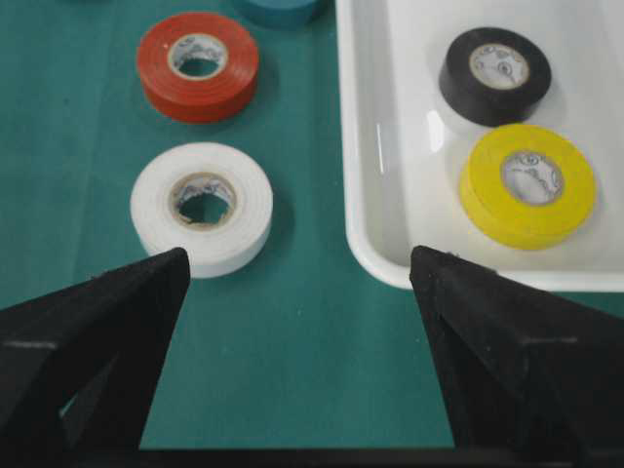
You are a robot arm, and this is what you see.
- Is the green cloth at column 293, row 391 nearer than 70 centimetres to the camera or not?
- yes
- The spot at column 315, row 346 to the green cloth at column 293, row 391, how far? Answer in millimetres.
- Looks like 26 millimetres.
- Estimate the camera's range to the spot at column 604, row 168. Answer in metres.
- 0.391 metres.
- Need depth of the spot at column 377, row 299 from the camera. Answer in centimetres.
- Estimated at 34.0 centimetres.
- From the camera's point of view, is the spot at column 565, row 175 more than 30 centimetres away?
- yes
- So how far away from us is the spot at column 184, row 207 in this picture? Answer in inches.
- Approximately 14.0 inches.
